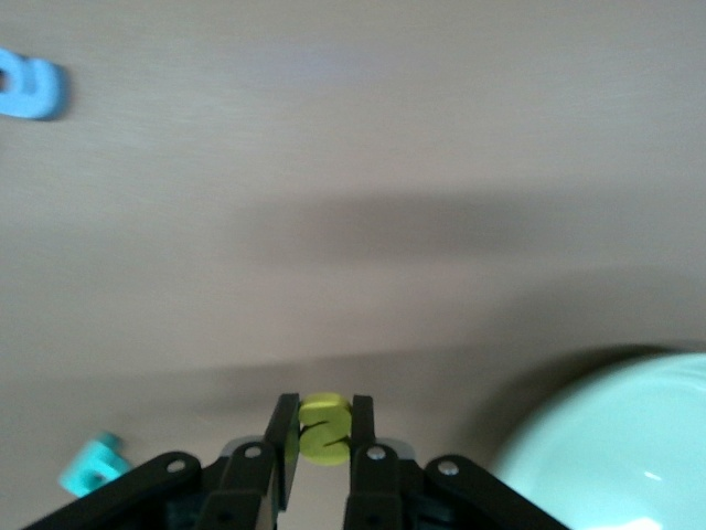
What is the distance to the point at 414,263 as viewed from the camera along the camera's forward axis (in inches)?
7.79

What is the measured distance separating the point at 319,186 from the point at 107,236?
0.096 metres

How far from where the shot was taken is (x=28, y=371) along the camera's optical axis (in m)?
0.198

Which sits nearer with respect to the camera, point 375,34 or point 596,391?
point 375,34

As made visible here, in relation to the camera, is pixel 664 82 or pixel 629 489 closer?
pixel 664 82

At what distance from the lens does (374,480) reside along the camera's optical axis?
0.106 metres

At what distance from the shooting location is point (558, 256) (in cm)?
20.1

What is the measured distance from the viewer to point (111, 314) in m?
0.195

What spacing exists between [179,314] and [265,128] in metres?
0.093

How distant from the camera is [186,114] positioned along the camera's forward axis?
17.8 cm

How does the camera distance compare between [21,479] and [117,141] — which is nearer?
[117,141]

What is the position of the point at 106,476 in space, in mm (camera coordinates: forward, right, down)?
(206, -122, 102)

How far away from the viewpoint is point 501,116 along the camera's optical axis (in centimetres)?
18.6

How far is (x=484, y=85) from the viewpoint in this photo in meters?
0.182

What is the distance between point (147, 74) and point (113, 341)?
12.0 centimetres

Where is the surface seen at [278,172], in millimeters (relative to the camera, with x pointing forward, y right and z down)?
(186, -34, -41)

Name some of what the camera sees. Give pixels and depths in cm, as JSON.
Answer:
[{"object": "green plate", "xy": [618, 442], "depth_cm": 21.5}]

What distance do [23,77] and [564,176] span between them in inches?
8.94
